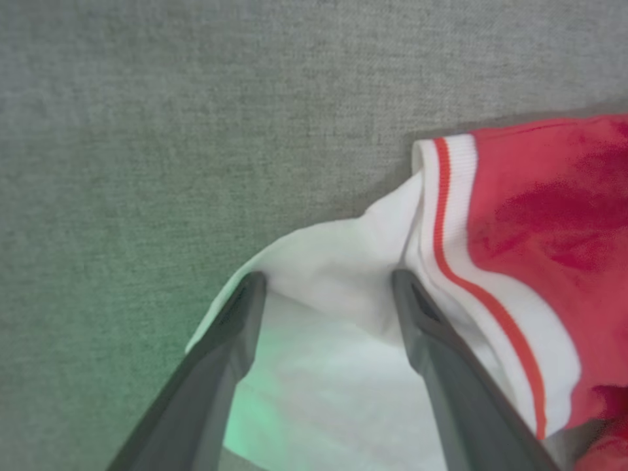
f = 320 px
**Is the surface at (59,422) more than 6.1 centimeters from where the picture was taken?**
yes

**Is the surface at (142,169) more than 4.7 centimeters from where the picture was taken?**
yes

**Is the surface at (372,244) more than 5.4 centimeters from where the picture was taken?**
yes

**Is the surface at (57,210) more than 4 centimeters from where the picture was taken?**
yes

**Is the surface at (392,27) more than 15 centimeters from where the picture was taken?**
no

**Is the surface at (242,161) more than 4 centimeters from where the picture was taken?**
yes

